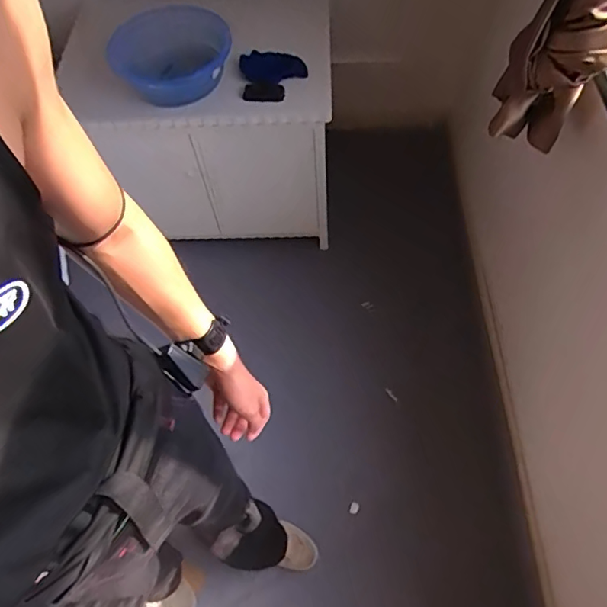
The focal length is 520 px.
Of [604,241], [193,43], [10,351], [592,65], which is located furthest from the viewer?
[193,43]

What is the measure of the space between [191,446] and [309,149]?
1057 millimetres

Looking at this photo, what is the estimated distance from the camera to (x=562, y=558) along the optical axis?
134.4 cm

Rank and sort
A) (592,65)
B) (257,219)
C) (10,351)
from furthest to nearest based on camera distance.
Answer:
(257,219), (592,65), (10,351)

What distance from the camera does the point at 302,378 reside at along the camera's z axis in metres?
1.77

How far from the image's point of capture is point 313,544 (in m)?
1.44

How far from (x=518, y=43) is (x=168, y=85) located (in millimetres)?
886

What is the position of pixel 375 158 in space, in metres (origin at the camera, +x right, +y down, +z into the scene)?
(0.267, -0.535, 1.933)

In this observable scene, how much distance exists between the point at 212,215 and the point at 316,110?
520 millimetres

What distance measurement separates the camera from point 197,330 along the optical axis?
2.112 feet

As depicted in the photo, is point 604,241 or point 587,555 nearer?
point 604,241

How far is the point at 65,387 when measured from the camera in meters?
0.40

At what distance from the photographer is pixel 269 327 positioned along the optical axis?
1853 millimetres

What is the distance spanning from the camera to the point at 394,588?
1423 mm

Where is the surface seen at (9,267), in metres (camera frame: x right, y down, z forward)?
(-0.166, -0.021, 0.296)

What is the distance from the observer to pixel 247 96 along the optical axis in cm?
140.3

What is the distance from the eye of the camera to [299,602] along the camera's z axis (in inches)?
55.51

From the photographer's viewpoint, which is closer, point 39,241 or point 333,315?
point 39,241

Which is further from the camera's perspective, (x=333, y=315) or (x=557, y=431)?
(x=333, y=315)

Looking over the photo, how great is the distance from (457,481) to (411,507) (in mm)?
155

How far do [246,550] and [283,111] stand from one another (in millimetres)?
1151

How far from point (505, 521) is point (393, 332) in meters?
0.65

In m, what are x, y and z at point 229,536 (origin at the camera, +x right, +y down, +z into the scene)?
(-0.171, 0.542, 1.215)
